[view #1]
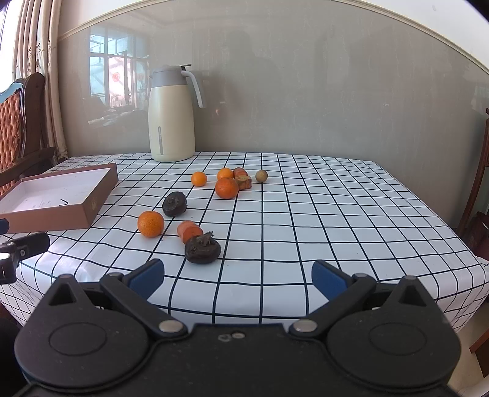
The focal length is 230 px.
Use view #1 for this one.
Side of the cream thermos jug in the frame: left.
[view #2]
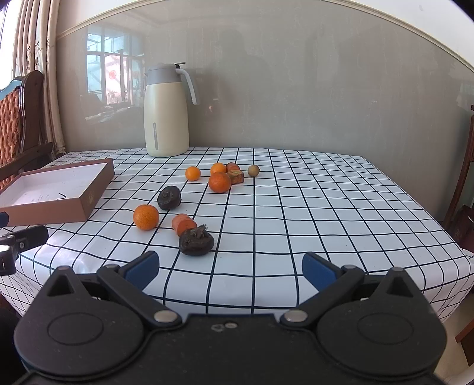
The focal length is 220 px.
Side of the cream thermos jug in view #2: left.
